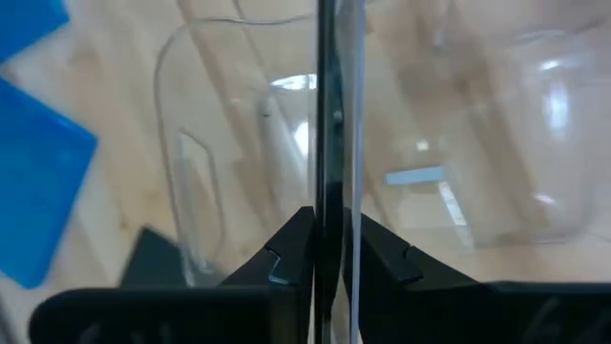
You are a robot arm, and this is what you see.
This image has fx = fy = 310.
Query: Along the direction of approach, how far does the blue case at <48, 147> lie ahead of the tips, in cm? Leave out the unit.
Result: 19.2
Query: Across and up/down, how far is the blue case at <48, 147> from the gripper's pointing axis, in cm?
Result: left 26.0, down 2.7
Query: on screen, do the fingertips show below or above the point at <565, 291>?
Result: above
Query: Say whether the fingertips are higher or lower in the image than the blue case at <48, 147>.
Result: lower
